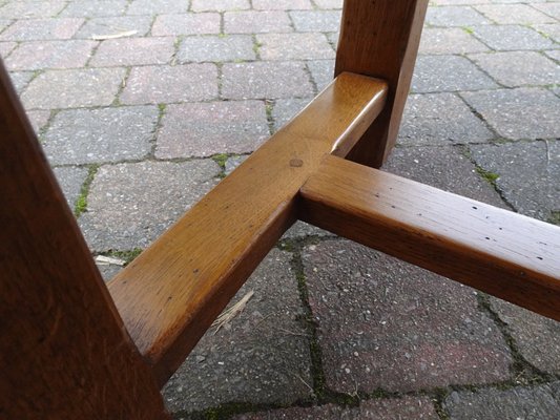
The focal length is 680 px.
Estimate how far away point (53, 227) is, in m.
0.269
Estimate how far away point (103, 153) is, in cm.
63.7
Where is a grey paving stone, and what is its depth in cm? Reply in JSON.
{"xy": [396, 324], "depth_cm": 46.8}
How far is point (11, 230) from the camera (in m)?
0.261
